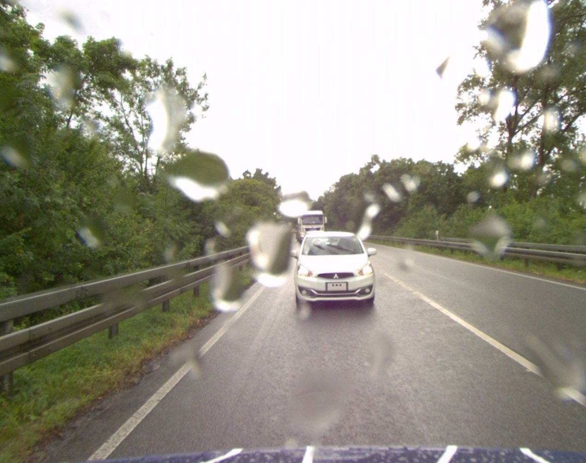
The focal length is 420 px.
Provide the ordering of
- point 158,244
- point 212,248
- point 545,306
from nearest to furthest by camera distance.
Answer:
1. point 545,306
2. point 158,244
3. point 212,248

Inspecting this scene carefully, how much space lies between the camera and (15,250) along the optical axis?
668cm

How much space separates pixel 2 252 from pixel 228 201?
30.1 m

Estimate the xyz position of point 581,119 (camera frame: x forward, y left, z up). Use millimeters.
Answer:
(34372, -24562, 9390)

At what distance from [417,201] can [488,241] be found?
832 inches

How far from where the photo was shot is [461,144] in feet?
132

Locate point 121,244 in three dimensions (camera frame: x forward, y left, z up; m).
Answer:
(10.16, 4.06, -0.31)

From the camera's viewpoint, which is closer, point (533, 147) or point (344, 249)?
point (344, 249)

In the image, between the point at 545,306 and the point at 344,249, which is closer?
the point at 545,306

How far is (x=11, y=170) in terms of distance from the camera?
26.2 feet

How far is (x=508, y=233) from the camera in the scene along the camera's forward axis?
1891cm

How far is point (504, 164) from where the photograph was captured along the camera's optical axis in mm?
34907

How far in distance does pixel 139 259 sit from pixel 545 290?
985 cm

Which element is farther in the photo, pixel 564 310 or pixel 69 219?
pixel 69 219

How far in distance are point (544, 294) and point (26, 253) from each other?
10.7 meters

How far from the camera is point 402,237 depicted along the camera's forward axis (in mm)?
37550

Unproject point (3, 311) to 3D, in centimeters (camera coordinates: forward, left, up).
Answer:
(614, 409, -115)

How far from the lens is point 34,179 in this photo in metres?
8.16

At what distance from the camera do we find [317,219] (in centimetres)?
4484

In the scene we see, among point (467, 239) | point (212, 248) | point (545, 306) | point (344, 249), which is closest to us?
point (545, 306)

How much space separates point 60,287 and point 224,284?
508 centimetres

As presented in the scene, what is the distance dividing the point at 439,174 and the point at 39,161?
117 feet

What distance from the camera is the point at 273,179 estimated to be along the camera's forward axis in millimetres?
67498
